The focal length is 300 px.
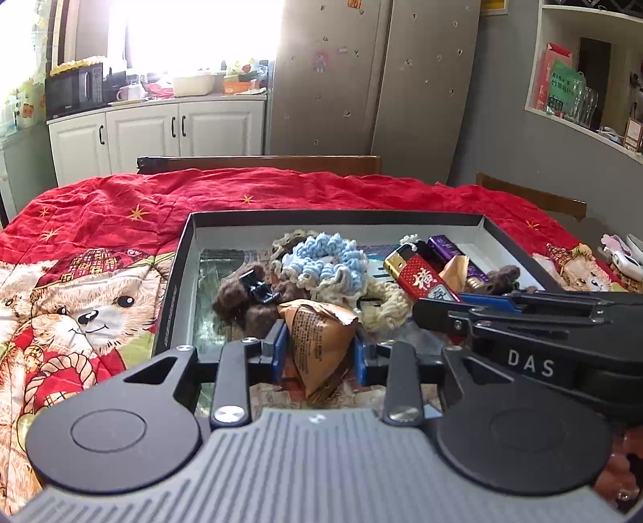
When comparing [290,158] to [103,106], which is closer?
[290,158]

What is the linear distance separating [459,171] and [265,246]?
4.821 feet

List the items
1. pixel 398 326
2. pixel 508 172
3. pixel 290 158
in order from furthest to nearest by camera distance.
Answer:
pixel 508 172
pixel 290 158
pixel 398 326

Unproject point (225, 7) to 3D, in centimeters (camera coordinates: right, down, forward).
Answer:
(-59.4, -158.8, 135.7)

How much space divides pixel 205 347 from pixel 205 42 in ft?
6.681

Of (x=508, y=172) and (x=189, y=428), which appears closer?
(x=189, y=428)

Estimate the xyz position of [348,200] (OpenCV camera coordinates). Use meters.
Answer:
(0.040, -0.073, 0.393)

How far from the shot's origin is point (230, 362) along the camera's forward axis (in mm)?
90

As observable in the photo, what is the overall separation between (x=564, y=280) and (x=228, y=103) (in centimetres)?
155.9

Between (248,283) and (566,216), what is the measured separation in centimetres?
81.2

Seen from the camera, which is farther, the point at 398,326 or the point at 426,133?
the point at 426,133

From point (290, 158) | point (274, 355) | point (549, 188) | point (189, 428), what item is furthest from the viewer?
point (549, 188)

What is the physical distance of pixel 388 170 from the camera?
134.4 cm

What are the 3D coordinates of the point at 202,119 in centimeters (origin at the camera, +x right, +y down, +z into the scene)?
(-61.0, -71.5, 137.6)

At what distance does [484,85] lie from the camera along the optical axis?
3.719 feet

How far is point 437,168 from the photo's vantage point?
1385 millimetres

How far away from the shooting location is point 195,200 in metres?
0.339

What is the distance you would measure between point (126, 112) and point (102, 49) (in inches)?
27.72

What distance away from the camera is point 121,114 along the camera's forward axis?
123.1cm

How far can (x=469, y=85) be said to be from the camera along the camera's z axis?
1161mm

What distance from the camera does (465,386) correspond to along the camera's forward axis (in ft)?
0.221

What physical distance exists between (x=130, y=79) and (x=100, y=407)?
205.1 centimetres

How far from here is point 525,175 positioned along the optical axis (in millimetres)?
1004
